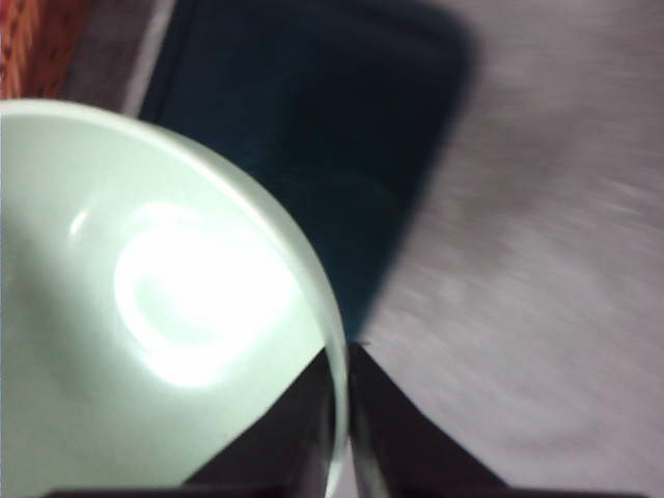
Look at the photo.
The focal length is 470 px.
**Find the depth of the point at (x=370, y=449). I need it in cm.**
8.2 centimeters

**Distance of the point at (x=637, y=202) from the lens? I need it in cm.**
22.2 centimeters

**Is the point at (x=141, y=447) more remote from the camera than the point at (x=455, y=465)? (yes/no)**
Yes

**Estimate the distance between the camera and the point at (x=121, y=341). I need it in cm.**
16.8 centimeters

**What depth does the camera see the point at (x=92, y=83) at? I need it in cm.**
26.5 centimeters

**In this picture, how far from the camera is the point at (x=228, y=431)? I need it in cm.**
15.9 centimeters

